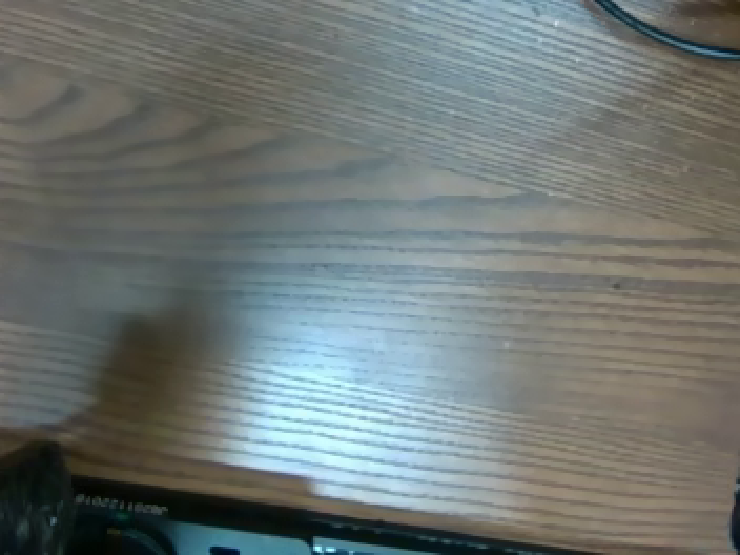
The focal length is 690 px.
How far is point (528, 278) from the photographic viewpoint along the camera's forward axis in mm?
345

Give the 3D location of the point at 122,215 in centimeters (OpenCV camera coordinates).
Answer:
(-11.6, -3.0, 32.7)

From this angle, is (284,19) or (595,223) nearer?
(284,19)

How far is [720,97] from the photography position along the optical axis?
1.029 ft

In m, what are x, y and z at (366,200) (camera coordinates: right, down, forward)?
(-0.001, -0.037, 0.328)

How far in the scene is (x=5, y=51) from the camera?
29.9 cm

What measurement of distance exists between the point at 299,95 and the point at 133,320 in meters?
0.139

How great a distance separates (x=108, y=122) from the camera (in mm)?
311

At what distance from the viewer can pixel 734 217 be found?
0.336 m

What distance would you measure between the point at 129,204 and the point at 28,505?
25.3 centimetres

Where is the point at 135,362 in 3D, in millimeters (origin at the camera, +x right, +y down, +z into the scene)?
(-118, 42, 354)

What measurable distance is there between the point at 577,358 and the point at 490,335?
0.050 meters

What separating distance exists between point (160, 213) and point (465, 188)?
14.5cm

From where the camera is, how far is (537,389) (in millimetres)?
368

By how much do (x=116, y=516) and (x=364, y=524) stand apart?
0.428 feet

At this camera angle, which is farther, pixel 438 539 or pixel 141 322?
pixel 438 539

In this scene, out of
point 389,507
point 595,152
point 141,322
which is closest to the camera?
point 595,152

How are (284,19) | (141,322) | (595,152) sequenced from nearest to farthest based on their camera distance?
(284,19) → (595,152) → (141,322)

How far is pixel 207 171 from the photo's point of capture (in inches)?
12.60

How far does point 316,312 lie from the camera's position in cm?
34.7

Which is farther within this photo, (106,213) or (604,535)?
(604,535)

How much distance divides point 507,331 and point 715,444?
14.7cm

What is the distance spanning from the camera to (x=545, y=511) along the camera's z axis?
1.305ft
